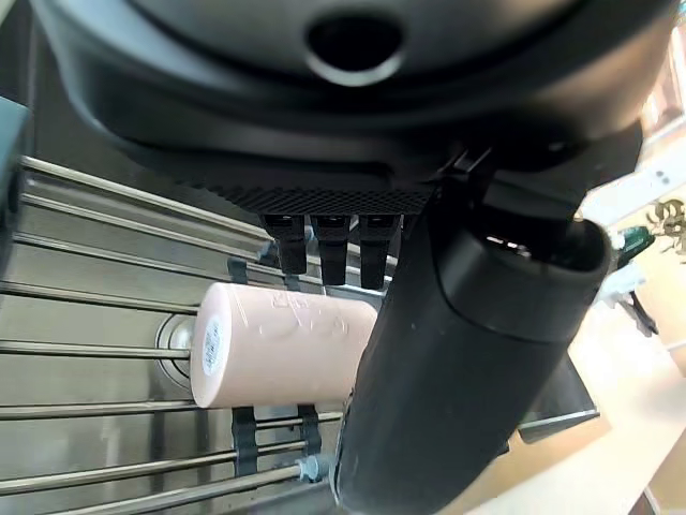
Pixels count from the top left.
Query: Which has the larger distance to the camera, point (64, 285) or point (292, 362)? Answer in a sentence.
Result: In terms of distance to the camera, between point (64, 285) and point (292, 362) the larger belongs to point (64, 285).
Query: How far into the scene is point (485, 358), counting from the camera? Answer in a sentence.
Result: The estimated depth of point (485, 358) from the camera is 0.066 meters.
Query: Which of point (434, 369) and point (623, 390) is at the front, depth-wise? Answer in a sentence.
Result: When point (434, 369) and point (623, 390) are compared by distance to the camera, the closer is point (434, 369).
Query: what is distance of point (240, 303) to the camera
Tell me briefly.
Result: Measured from the camera, point (240, 303) is 0.171 meters away.
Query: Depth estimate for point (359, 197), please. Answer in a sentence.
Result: From where the picture was taken, point (359, 197) is about 0.076 meters away.
